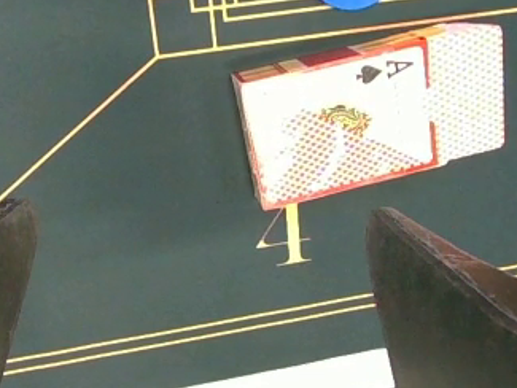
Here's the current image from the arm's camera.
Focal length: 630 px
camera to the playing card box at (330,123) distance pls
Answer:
29cm
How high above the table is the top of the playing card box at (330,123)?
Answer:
2cm
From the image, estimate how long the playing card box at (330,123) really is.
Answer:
13cm
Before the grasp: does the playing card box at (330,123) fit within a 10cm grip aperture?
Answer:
yes
